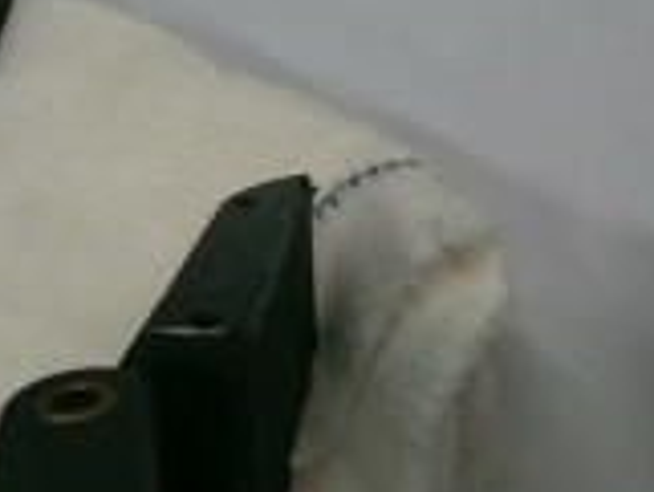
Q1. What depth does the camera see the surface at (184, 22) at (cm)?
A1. Looking through the camera, the surface at (184, 22) is about 16.1 cm away.

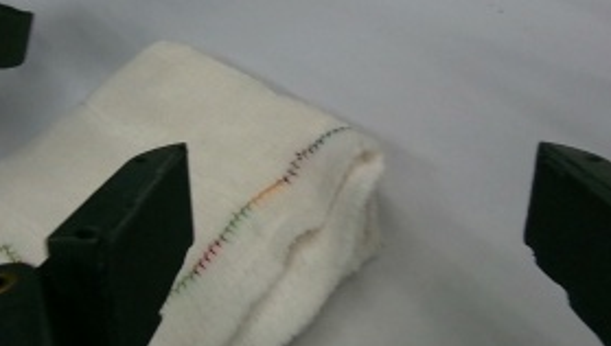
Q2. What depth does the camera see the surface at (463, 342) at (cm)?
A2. Looking through the camera, the surface at (463, 342) is about 13.8 cm away.

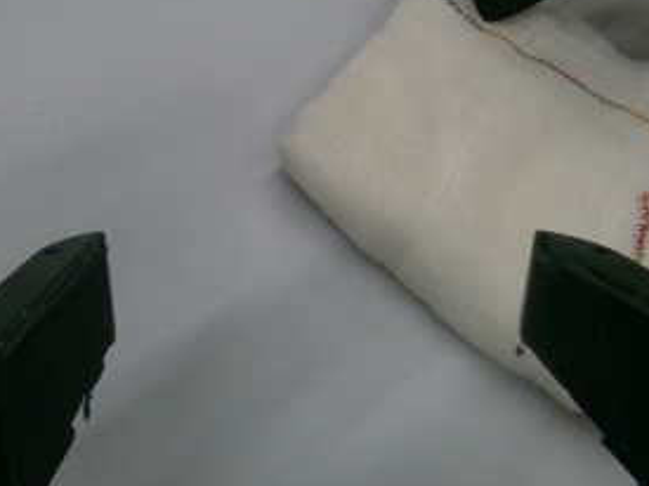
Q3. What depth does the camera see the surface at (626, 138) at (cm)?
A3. Looking through the camera, the surface at (626, 138) is about 19.4 cm away.

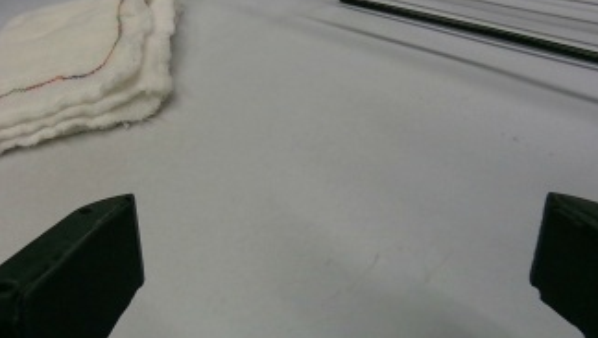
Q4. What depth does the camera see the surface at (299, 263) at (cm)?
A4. Looking through the camera, the surface at (299, 263) is about 14.8 cm away.

